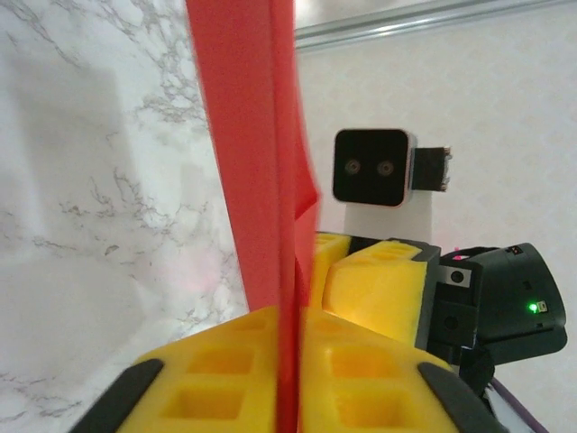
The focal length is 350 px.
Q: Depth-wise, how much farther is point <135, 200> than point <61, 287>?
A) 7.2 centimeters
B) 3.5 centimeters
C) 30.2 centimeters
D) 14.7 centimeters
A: A
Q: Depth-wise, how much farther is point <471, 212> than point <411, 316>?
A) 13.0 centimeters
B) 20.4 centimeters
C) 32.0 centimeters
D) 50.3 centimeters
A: D
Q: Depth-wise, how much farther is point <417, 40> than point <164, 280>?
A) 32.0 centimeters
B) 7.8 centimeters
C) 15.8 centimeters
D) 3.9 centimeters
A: A
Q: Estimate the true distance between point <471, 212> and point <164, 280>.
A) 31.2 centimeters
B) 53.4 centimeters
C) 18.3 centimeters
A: B
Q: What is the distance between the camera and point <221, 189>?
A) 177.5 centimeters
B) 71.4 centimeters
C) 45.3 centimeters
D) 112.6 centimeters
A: C
